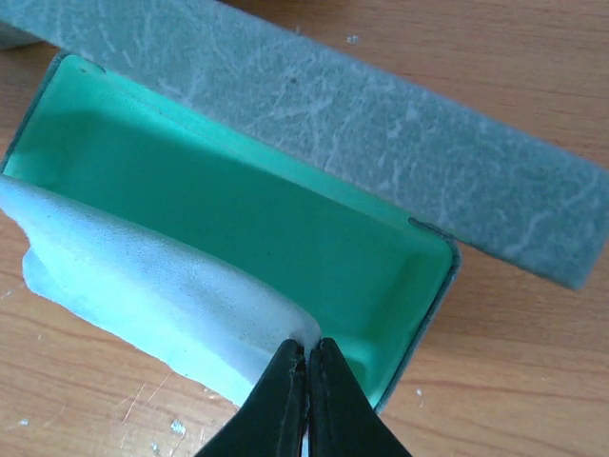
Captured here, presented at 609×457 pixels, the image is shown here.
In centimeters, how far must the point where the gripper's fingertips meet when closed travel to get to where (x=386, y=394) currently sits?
3.8

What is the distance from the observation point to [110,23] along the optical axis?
0.060 metres

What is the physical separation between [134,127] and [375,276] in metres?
0.110

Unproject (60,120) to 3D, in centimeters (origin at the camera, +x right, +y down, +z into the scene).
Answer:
(-9.5, -4.1, 14.4)

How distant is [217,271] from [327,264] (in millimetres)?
46

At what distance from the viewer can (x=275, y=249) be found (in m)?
0.137

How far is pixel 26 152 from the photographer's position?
5.53 inches

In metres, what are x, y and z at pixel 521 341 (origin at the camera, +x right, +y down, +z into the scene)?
(0.074, 0.039, 0.126)

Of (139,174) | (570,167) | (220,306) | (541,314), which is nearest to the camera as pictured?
(570,167)

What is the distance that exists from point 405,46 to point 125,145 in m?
0.115

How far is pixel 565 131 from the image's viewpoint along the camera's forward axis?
0.418 feet

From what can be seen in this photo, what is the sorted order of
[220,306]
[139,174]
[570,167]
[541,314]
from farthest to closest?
[139,174]
[541,314]
[220,306]
[570,167]

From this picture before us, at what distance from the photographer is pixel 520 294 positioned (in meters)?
0.127

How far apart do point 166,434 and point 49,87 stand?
13.9 centimetres

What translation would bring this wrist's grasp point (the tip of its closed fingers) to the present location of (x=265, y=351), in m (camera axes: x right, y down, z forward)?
(-0.012, 0.001, 0.004)

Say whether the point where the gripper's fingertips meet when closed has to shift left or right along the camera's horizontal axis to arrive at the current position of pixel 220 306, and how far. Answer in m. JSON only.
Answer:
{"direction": "left", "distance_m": 0.024}

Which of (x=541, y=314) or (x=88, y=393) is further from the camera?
(x=88, y=393)

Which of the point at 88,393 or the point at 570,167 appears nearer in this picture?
the point at 570,167

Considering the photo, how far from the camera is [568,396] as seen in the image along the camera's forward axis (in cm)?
12.3

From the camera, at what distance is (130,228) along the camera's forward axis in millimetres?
108

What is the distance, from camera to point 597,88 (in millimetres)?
127

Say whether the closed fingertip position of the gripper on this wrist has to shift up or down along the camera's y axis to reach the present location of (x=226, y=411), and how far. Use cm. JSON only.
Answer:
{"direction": "down", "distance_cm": 3.7}

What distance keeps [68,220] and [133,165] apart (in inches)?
1.70

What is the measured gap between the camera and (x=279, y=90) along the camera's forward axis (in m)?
0.056

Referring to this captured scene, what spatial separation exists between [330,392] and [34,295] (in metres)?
0.145

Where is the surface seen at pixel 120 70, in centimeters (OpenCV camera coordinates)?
(-3.0, -2.6, 6.1)

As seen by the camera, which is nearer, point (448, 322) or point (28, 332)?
point (448, 322)
